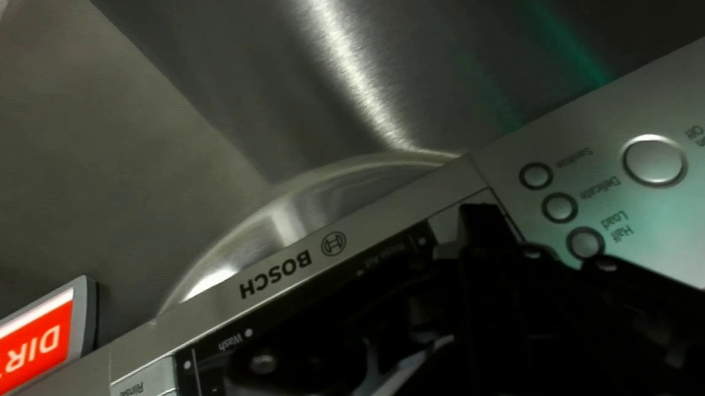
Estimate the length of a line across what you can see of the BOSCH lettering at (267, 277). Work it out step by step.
Real size: about 3.4 cm
Edge pixels: (240, 292), (310, 256)
Apparent size = sqrt((310 - 240)^2 + (292 - 256)^2) = 79 px
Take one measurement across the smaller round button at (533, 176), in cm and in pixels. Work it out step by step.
Real size: about 1.3 cm
Edge pixels: (519, 176), (552, 176)
Apparent size = 552 - 519 = 33 px
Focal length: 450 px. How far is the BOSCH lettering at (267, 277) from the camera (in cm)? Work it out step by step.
Distance = focal length * real size / apparent size = 450 * 3.4 / 79 = 19.4 cm
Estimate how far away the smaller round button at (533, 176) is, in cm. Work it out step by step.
Distance = focal length * real size / apparent size = 450 * 1.3 / 33 = 17.7 cm
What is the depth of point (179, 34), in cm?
38.9
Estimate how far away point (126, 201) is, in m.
0.280
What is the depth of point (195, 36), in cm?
37.6
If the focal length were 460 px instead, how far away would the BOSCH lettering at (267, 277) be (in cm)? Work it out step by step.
Distance = focal length * real size / apparent size = 460 * 3.4 / 79 = 19.8 cm
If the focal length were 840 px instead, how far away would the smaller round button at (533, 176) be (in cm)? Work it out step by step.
Distance = focal length * real size / apparent size = 840 * 1.3 / 33 = 33.1 cm
